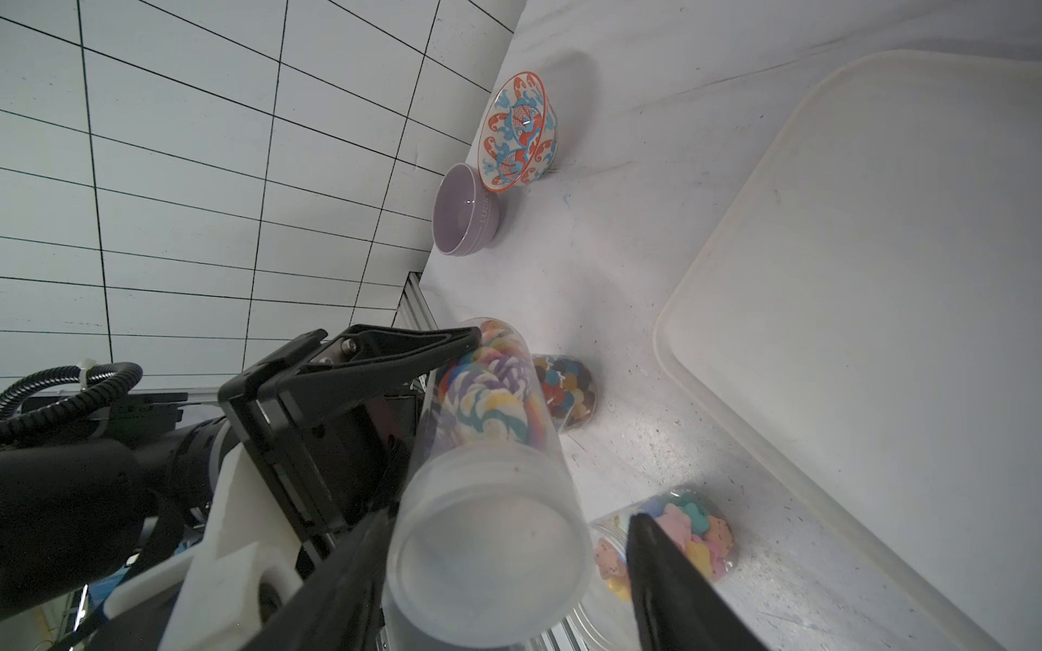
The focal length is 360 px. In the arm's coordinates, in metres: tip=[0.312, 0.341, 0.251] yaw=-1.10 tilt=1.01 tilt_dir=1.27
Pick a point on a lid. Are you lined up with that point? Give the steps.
Lid: at (484, 541)
Where the gripper would land, going straight down: (523, 528)
Gap right in the image ≈ -0.005 m
Gap up in the image ≈ -0.003 m
Image right, in the arm's axes = (cos(yaw), sin(yaw)) = (cos(-1.10), sin(-1.10)) = (0.454, -0.891)
Image up, in the arm's axes = (-sin(yaw), cos(yaw)) = (0.891, 0.454)
Move = gap right × image right + gap up × image up = -0.005 × (0.454, -0.891) + (-0.003) × (0.891, 0.454) = (-0.005, 0.003) m
New position = tip + move = (0.312, 0.341) + (-0.005, 0.003) = (0.307, 0.344) m
Length of the move = √((-0.005)² + 0.003²) = 0.006 m
Lined up (within 0.02 m)? 0.006 < 0.02, so yes
